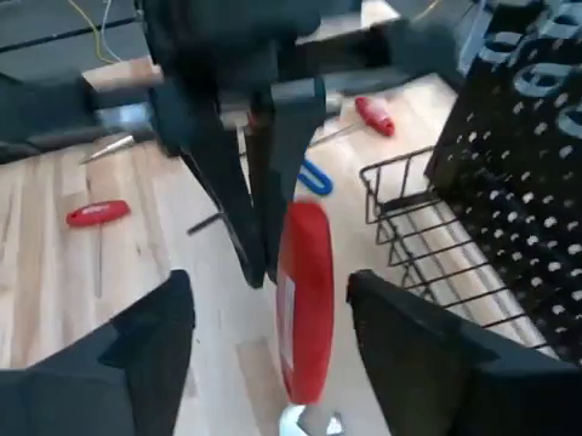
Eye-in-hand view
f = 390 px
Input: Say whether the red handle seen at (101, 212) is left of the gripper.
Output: yes
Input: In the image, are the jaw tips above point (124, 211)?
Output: no
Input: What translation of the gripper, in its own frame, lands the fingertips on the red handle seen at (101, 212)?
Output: left: 17.8cm, then down: 10.7cm, then forward: 36.0cm
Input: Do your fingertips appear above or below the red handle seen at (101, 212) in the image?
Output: below
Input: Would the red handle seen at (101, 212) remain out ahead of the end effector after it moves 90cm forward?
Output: no
